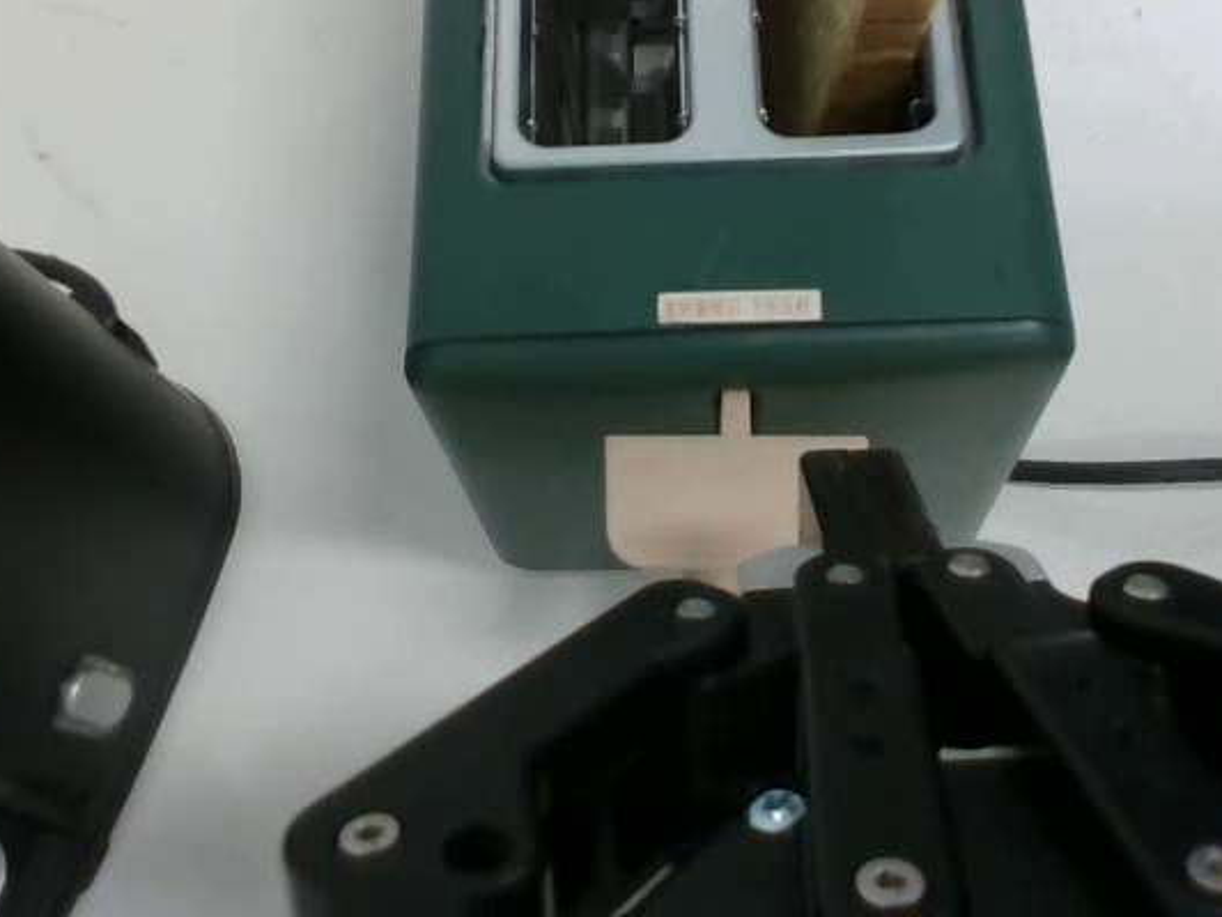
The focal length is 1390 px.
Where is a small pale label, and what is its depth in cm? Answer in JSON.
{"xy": [756, 306], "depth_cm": 25.6}
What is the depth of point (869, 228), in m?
0.261
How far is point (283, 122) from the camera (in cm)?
46.9
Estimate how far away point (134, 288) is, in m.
0.446
